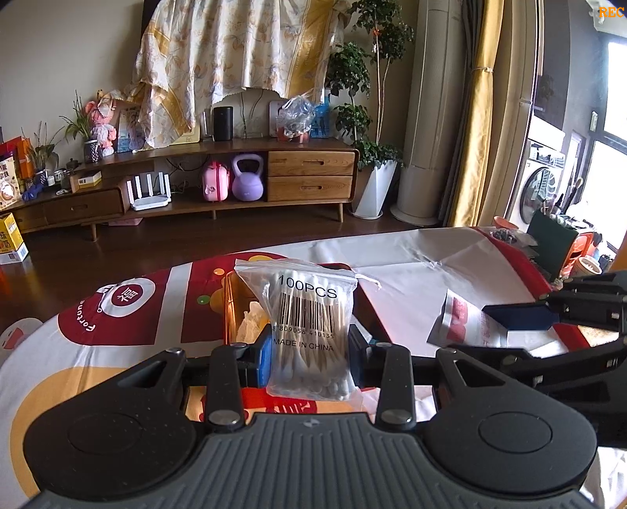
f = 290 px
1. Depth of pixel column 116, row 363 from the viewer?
0.30 m
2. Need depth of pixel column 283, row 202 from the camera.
1.62 m
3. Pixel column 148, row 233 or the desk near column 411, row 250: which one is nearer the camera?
The desk near column 411, row 250
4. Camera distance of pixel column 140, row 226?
1.58 m
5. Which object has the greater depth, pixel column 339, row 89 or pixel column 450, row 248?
Pixel column 339, row 89
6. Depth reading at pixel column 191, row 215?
1.72 m
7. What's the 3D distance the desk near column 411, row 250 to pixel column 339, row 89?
1.30 m
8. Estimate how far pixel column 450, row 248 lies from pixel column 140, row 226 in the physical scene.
1.68 m
